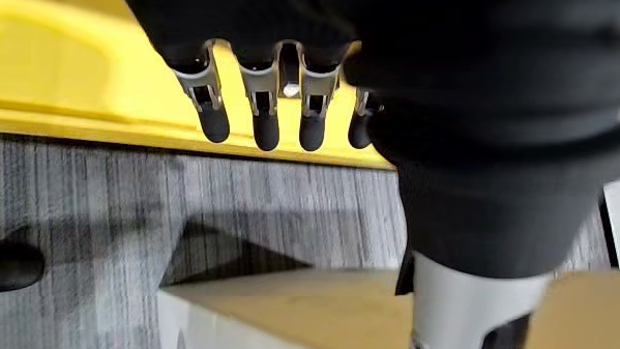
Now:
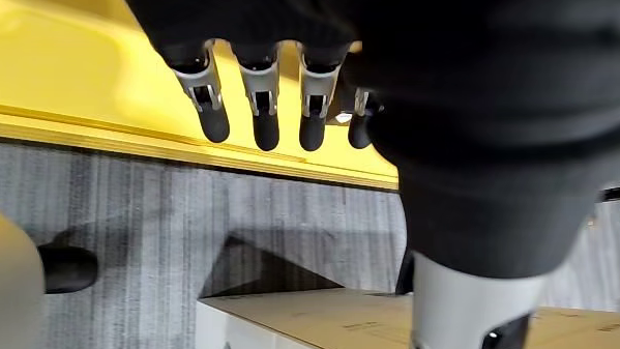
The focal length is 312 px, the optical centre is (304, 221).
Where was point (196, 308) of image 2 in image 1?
[157, 297]
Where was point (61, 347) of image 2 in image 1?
[12, 346]
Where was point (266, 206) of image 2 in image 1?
[226, 189]
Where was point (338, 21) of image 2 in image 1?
on the gripper
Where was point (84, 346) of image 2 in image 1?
[37, 344]
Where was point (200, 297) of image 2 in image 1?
[161, 286]
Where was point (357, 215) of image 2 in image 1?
[324, 194]
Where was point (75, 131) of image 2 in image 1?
out of view
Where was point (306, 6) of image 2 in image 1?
on the gripper
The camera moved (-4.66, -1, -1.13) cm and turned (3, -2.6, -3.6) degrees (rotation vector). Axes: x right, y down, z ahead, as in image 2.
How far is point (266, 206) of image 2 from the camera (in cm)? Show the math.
Same point in image 1: (226, 189)
Lens distortion: small
Without the rotation = (226, 189) rotated by (-3, 2.6, 3.6) degrees = (243, 201)
Disparity in x = 243 − 266 = -23 px
Pixels from centre = 243 − 304 = -61 px
Depth = (focal length × move right − pixels from centre × move ahead) ÷ disparity = (312 × (-4.66) − (-61) × (-1.13)) ÷ (-23) = (-1453.92 − 68.93) ÷ (-23) = -1522.85 ÷ (-23) = 66.2 cm
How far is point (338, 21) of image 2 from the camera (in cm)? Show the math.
Same point in image 1: it moves with the camera, so can't triangulate
Depth ≈ 6.0 cm
